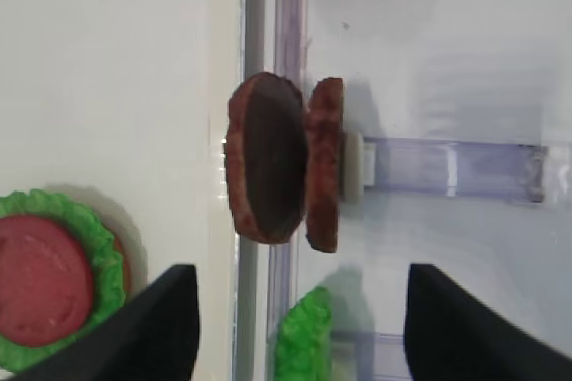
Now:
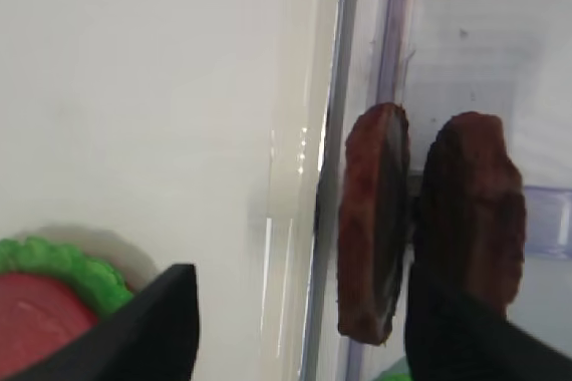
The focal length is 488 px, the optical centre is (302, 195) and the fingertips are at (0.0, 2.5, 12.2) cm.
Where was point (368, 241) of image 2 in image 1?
[240, 161]
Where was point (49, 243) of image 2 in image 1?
[46, 192]
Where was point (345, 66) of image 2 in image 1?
[257, 54]
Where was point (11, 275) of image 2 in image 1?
[20, 216]
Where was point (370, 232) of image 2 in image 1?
[241, 155]
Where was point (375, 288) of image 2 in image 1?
[251, 195]
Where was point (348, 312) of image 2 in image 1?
[236, 212]
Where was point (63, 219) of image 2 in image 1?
[59, 179]
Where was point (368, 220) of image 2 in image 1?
[239, 147]
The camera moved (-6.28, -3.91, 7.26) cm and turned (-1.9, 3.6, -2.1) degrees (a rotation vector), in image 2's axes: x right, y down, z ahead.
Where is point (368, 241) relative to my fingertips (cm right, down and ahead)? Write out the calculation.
Match in image 1: (240, 161)
Lens distortion: small
Corrected for the turn = (240, 161) rotated by (1.9, -3.6, 2.1) degrees = (210, 141)
Shift in x = 210 - 368 = -158 px
Pixels from centre = 210 - 302 = -92 px
Depth = (focal length × move right - pixels from centre × move ahead) / shift = (488 × (-6.28) - (-92) × 7.26) / (-158) = (-3064.64 - (-667.92)) / (-158) = -2396.72 / (-158) = 15.2 cm
Right of the camera = (x - centre x) × depth / focal length = (368 - 302) × 15.2 / 488 = 2.1 cm
Down from the camera = (y - centre y) × depth / focal length = (241 - 195) × 15.2 / 488 = 1.4 cm
Offset = (right, down, depth) - fingertips = (2.1, 1.4, 15.2) - (0.0, 2.5, 12.2) = (2.1, -1.1, 3.0) cm
Between the fingers? no
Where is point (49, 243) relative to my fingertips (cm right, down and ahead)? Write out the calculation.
Match in image 1: (46, 192)
Lens distortion: small
Corrected for the turn = (46, 192) rotated by (1.9, -3.6, 2.1) degrees = (6, 165)
Shift in y = 165 - 243 = -78 px
Pixels from centre = 165 - 195 = -30 px
Depth = (focal length × move down - pixels from centre × move ahead) / shift = (488 × (-3.91) - (-30) × 7.26) / (-78) = (-1908.08 - (-217.8)) / (-78) = -1690.28 / (-78) = 21.7 cm
Right of the camera ≈ -11.1 cm
Down from the camera ≈ 2.1 cm
Offset = (right, down, depth) - fingertips = (-11.1, 2.1, 21.7) - (0.0, 2.5, 12.2) = (-11.1, -0.4, 9.5) cm
Between the fingers? no
